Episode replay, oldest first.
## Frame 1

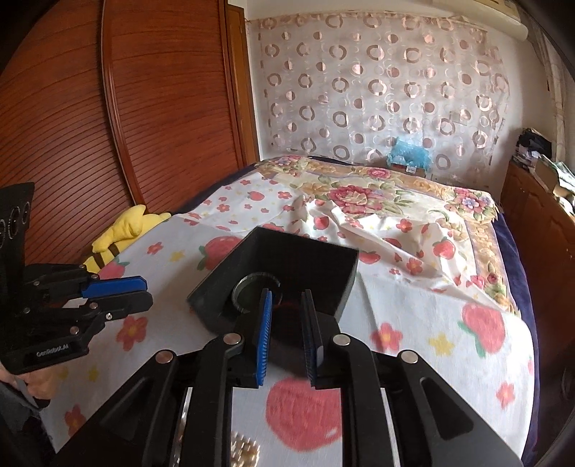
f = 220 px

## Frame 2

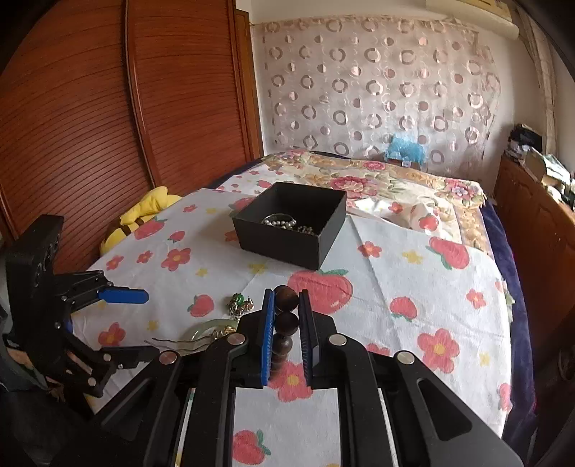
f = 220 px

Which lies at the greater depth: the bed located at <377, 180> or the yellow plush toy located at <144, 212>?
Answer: the bed
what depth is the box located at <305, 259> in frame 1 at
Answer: about 9.9 inches
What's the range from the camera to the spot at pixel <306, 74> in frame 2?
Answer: about 64.8 inches
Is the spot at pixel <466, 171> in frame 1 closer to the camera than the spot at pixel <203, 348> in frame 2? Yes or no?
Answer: no
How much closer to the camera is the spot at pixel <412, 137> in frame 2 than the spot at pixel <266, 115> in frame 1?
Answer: 14.1 inches
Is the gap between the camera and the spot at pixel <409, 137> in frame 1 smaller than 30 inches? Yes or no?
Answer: no
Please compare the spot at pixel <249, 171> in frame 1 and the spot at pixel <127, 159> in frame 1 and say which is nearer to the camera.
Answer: the spot at pixel <127, 159> in frame 1
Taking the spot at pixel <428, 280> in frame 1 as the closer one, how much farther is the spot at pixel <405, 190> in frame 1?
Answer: about 20.3 inches
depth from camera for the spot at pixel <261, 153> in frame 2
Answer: about 93.6 inches
